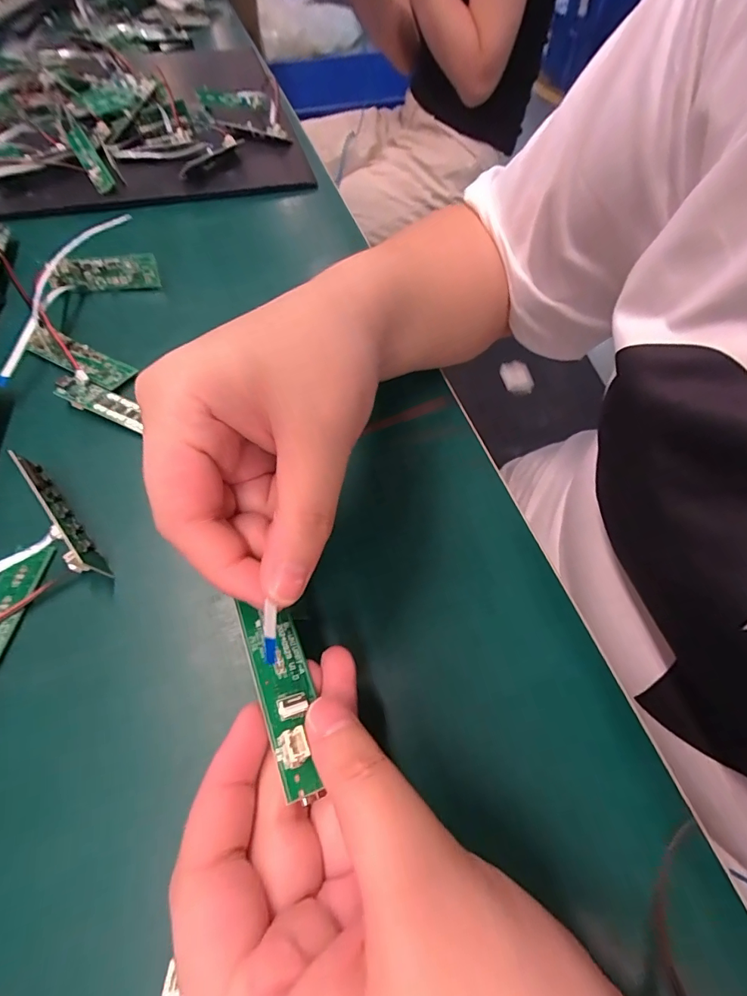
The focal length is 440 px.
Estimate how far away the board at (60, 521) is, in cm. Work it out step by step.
Opposite edges: (12, 451), (12, 566)
True span ≈ 5.6 cm
Span in pixels = 566 − 451 = 115 px
Depth = focal length × true span / span in pixels = 440 × 5.6 / 115 = 21.4 cm
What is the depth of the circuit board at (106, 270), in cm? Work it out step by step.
Opposite edges: (52, 275), (158, 271)
True span ≈ 7.9 cm
Span in pixels = √((158 − 52)² + (275 − 271)²) = 106 px
Depth = focal length × true span / span in pixels = 440 × 7.9 / 106 = 32.8 cm
